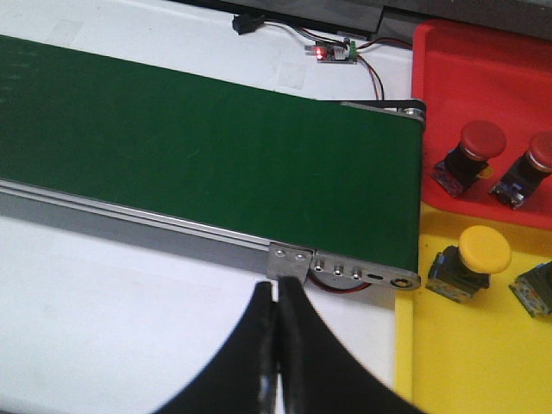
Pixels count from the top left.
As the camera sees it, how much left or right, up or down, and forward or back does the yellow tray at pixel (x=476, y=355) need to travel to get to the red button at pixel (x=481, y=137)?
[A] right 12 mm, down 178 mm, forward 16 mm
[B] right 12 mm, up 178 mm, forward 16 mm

B

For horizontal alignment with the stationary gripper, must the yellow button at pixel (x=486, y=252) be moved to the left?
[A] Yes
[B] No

A

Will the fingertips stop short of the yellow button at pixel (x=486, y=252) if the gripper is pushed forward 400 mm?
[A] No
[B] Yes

A

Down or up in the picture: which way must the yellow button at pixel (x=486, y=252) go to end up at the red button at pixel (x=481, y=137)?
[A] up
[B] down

A

